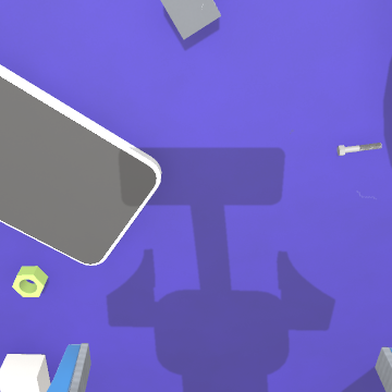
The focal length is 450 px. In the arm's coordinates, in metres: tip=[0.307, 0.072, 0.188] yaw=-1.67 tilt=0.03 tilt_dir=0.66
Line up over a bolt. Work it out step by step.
Bolt: at (357, 148)
Going straight down, the gripper lands at: (211, 130)
Error right in the image ≈ 0.070 m
Error up in the image ≈ -0.006 m
Image right, in the arm's axes = (cos(yaw), sin(yaw)) = (cos(-1.67), sin(-1.67)) = (-0.099, -0.995)
Image up, in the arm's axes = (-sin(yaw), cos(yaw)) = (0.995, -0.099)
Move = error right × image right + error up × image up = 0.070 × (-0.099, -0.995) + (-0.006) × (0.995, -0.099) = (-0.013, -0.069) m
New position = tip + move = (0.307, 0.072) + (-0.013, -0.069) = (0.294, 0.003) m
Length of the move = √((-0.013)² + (-0.069)²) = 0.070 m
Lined up already (within 0.02 m)? 0.070 ≥ 0.02, so no
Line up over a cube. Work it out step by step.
Cube: at (191, 14)
Going straight down, the gripper lands at: (211, 130)
Error right in the image ≈ -0.011 m
Error up in the image ≈ 0.054 m
Image right, in the arm's axes = (cos(yaw), sin(yaw)) = (cos(-1.67), sin(-1.67)) = (-0.099, -0.995)
Image up, in the arm's axes = (-sin(yaw), cos(yaw)) = (0.995, -0.099)
Move = error right × image right + error up × image up = -0.011 × (-0.099, -0.995) + 0.054 × (0.995, -0.099) = (0.055, 0.006) m
New position = tip + move = (0.307, 0.072) + (0.055, 0.006) = (0.362, 0.078) m
Length of the move = √(0.055² + 0.006²) = 0.055 m
Lined up already (within 0.02 m)? 0.055 ≥ 0.02, so no
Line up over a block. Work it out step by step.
Block: at (24, 373)
Going straight down, the gripper lands at: (211, 130)
Error right in the image ≈ -0.109 m
Error up in the image ≈ -0.155 m
Image right, in the arm's axes = (cos(yaw), sin(yaw)) = (cos(-1.67), sin(-1.67)) = (-0.099, -0.995)
Image up, in the arm's axes = (-sin(yaw), cos(yaw)) = (0.995, -0.099)
Move = error right × image right + error up × image up = -0.109 × (-0.099, -0.995) + (-0.155) × (0.995, -0.099) = (-0.143, 0.124) m
New position = tip + move = (0.307, 0.072) + (-0.143, 0.124) = (0.164, 0.196) m
Length of the move = √((-0.143)² + 0.124²) = 0.189 m
Lined up already (within 0.02 m)? 0.189 ≥ 0.02, so no
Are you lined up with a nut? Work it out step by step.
Nut: at (28, 286)
Going straight down, the gripper lands at: (211, 130)
Error right in the image ≈ -0.102 m
Error up in the image ≈ -0.097 m
Image right, in the arm's axes = (cos(yaw), sin(yaw)) = (cos(-1.67), sin(-1.67)) = (-0.099, -0.995)
Image up, in the arm's axes = (-sin(yaw), cos(yaw)) = (0.995, -0.099)
Move = error right × image right + error up × image up = -0.102 × (-0.099, -0.995) + (-0.097) × (0.995, -0.099) = (-0.086, 0.111) m
New position = tip + move = (0.307, 0.072) + (-0.086, 0.111) = (0.221, 0.183) m
Length of the move = √((-0.086)² + 0.111²) = 0.140 m
Lined up (within 0.02 m)? 0.140 ≥ 0.02, so no
